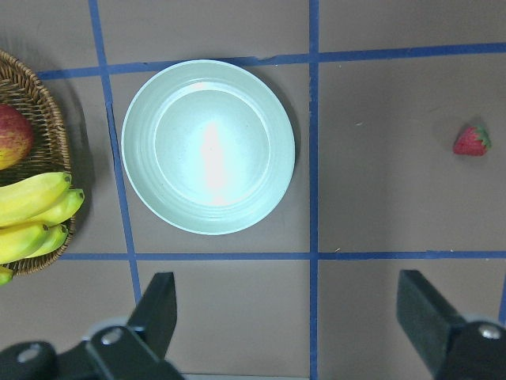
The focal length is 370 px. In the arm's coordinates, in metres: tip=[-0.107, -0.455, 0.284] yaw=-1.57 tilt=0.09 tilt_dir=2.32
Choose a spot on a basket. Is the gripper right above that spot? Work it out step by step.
Basket: pixel (24, 91)
Where the gripper would land: (290, 161)
Gap right in the image ≈ -0.309 m
Gap up in the image ≈ 0.081 m
Image right, in the arm's axes = (cos(yaw), sin(yaw)) = (cos(-1.57), sin(-1.57)) = (0.001, -1.000)
Image up, in the arm's axes = (-sin(yaw), cos(yaw)) = (1.000, 0.001)
Move = gap right × image right + gap up × image up = -0.309 × (0.001, -1.000) + 0.081 × (1.000, 0.001) = (0.081, 0.309) m
Goal = tip + move = (-0.107, -0.455) + (0.081, 0.309) = (-0.026, -0.146) m
Distance to move = √(0.081² + 0.309²) = 0.319 m
Lined up (within 0.02 m)? 0.319 ≥ 0.02, so no
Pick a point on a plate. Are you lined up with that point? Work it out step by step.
Plate: pixel (208, 146)
Where the gripper would land: (290, 161)
Gap right in the image ≈ -0.096 m
Gap up in the image ≈ 0.015 m
Image right, in the arm's axes = (cos(yaw), sin(yaw)) = (cos(-1.57), sin(-1.57)) = (0.001, -1.000)
Image up, in the arm's axes = (-sin(yaw), cos(yaw)) = (1.000, 0.001)
Move = gap right × image right + gap up × image up = -0.096 × (0.001, -1.000) + 0.015 × (1.000, 0.001) = (0.015, 0.096) m
Goal = tip + move = (-0.107, -0.455) + (0.015, 0.096) = (-0.092, -0.359) m
Distance to move = √(0.015² + 0.096²) = 0.097 m
Lined up (within 0.02 m)? 0.097 ≥ 0.02, so no
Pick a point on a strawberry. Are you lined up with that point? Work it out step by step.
Strawberry: pixel (473, 142)
Where the gripper would land: (290, 161)
Gap right in the image ≈ 0.192 m
Gap up in the image ≈ 0.021 m
Image right, in the arm's axes = (cos(yaw), sin(yaw)) = (cos(-1.57), sin(-1.57)) = (0.001, -1.000)
Image up, in the arm's axes = (-sin(yaw), cos(yaw)) = (1.000, 0.001)
Move = gap right × image right + gap up × image up = 0.192 × (0.001, -1.000) + 0.021 × (1.000, 0.001) = (0.021, -0.192) m
Goal = tip + move = (-0.107, -0.455) + (0.021, -0.192) = (-0.086, -0.647) m
Distance to move = √(0.021² + (-0.192)²) = 0.193 m
Lined up (within 0.02 m)? 0.193 ≥ 0.02, so no
